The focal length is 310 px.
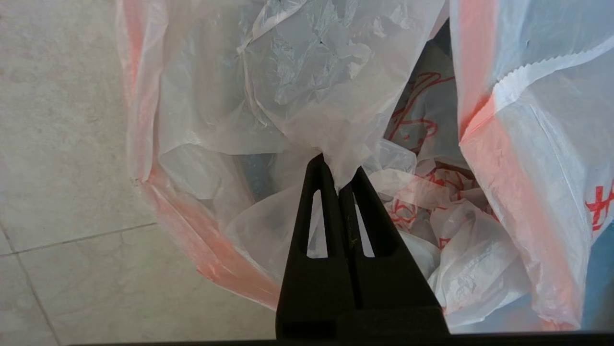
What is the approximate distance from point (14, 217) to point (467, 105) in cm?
48.1

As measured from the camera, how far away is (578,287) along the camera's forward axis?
14.4cm

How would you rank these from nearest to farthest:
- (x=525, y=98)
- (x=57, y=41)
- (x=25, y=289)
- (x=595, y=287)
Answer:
1. (x=525, y=98)
2. (x=57, y=41)
3. (x=25, y=289)
4. (x=595, y=287)

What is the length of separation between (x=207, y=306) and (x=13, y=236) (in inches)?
10.04

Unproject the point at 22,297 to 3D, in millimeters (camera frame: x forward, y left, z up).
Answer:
(392, 361, -153)

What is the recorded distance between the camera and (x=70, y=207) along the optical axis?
14.81 inches

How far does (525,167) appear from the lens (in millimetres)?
130

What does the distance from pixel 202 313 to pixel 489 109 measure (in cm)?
47.1

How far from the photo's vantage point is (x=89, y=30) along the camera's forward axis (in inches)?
13.10

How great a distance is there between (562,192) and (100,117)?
16.67 inches

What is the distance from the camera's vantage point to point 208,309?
1.527 feet

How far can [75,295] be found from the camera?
409 mm

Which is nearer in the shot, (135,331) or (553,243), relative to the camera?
(553,243)

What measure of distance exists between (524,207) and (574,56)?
0.07 metres

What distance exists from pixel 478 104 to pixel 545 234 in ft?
0.22

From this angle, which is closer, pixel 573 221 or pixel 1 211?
pixel 573 221

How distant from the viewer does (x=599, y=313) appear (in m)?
0.75

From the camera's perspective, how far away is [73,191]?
0.37 meters

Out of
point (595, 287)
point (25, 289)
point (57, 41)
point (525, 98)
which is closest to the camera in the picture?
point (525, 98)

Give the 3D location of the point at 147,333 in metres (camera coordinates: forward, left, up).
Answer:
(0.451, 0.235, -0.229)

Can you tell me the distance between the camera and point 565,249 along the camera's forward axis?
139 mm

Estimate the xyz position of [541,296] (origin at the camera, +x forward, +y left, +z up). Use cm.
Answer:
(14.6, -11.1, -5.7)

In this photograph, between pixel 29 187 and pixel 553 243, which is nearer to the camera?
pixel 553 243
